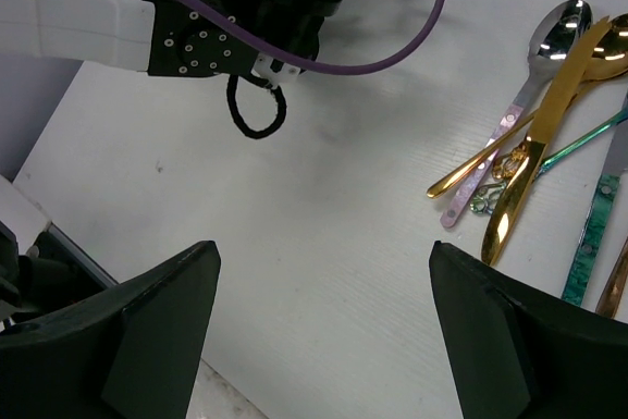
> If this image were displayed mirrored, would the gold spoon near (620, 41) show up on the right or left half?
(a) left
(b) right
a
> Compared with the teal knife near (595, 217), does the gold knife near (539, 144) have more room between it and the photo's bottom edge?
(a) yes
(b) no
a
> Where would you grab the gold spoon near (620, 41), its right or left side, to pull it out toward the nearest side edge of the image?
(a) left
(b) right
b
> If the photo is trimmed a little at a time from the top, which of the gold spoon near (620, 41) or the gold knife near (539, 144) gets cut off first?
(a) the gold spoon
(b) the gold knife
a
